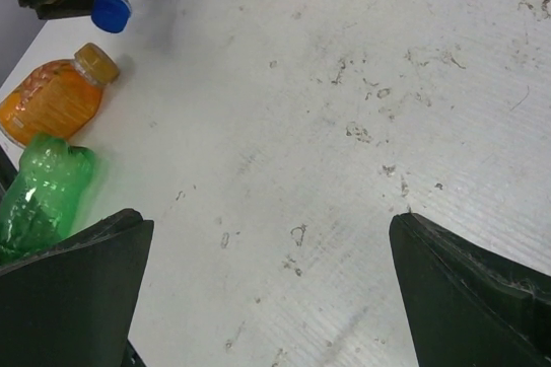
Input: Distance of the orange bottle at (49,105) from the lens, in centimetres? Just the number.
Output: 41.4
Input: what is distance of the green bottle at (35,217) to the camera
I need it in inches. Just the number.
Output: 15.0
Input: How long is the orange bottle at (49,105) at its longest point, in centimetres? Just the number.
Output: 11.9
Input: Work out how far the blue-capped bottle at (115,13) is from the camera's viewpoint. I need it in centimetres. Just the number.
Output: 38.5
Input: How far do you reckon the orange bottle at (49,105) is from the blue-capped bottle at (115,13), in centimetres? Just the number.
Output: 11.0
